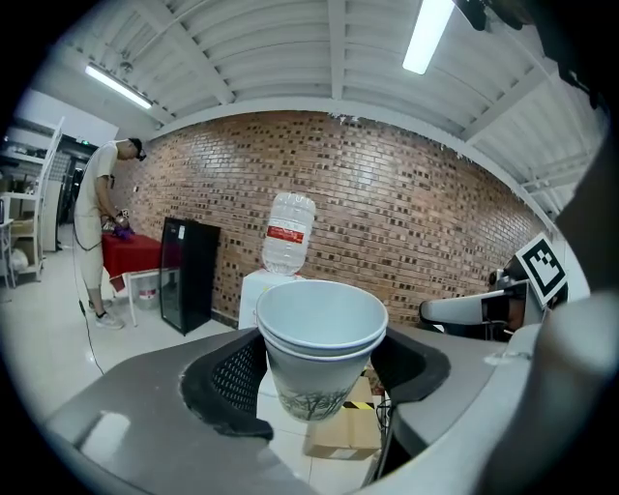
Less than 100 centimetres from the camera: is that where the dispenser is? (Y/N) Y
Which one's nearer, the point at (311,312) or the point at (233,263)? the point at (311,312)
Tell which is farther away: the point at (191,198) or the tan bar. no tan bar visible
